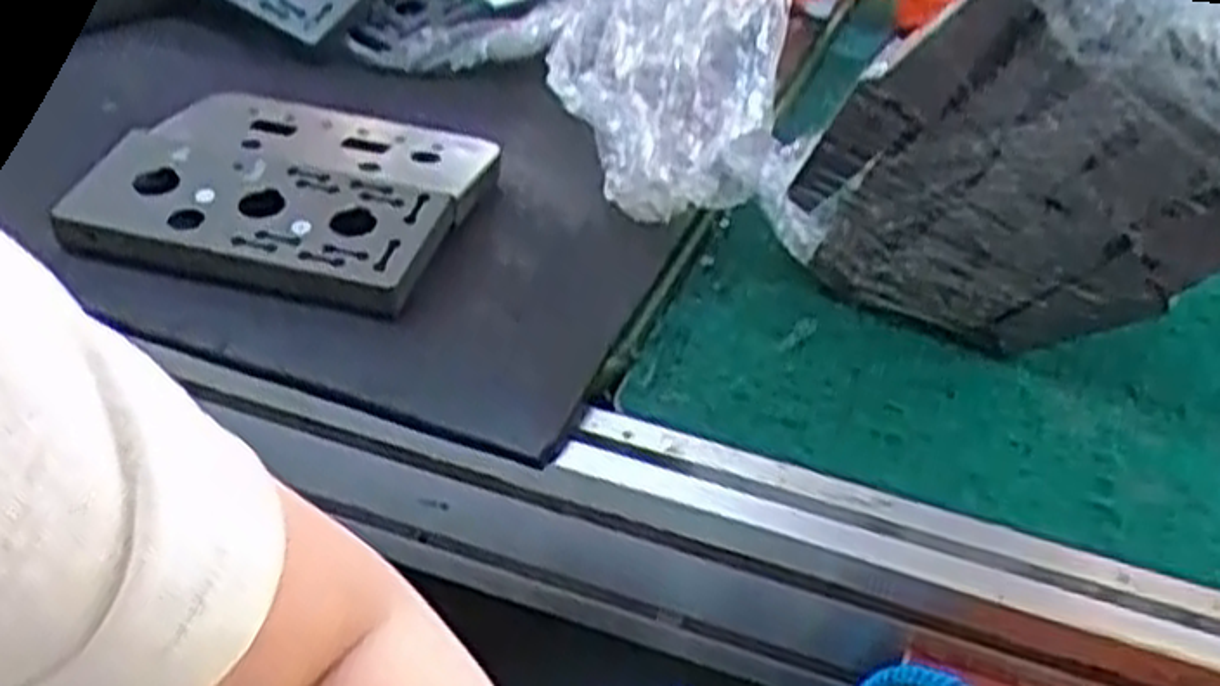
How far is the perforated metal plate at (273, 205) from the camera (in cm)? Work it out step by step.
Opposite edges: (51, 218), (499, 148)
Physical size ≈ 20.4 cm
Apparent size = sqrt((499 - 51)^2 + (218 - 148)^2) = 453 px
Focal length ≈ 1240 px
Depth = focal length * physical size / apparent size = 1240 * 20.4 / 453 = 55.8 cm
